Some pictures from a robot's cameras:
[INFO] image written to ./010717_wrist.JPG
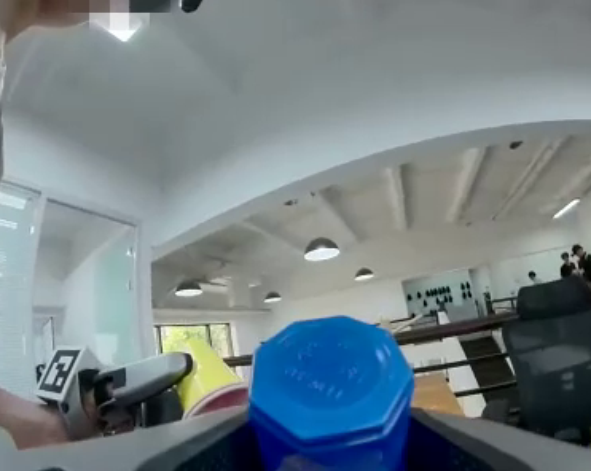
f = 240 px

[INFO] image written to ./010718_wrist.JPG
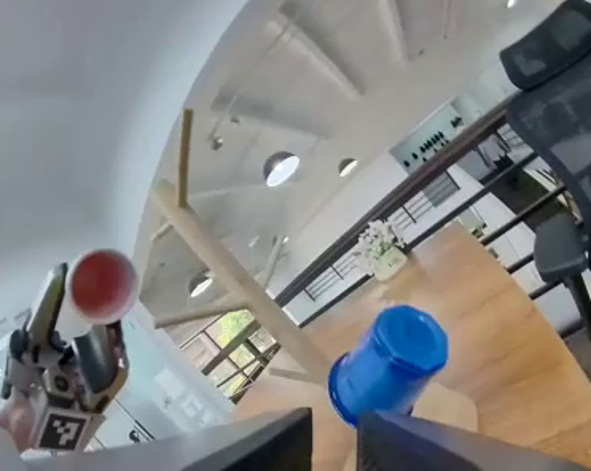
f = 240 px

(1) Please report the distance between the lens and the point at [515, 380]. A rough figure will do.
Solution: 13 cm.
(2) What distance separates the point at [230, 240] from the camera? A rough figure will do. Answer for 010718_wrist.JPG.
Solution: 601 cm.
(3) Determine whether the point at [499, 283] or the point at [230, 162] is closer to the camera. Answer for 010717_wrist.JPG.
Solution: The point at [230, 162].
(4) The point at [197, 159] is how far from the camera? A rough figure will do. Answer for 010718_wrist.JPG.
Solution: 399 cm.
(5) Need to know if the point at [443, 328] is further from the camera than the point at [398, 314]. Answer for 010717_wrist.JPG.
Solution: No.
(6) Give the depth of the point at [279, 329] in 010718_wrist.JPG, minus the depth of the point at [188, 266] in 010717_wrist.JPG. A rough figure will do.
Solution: -546 cm.
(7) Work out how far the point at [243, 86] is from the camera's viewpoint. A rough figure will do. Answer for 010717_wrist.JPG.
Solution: 245 cm.
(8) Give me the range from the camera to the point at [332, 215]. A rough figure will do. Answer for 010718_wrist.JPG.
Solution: 670 cm.
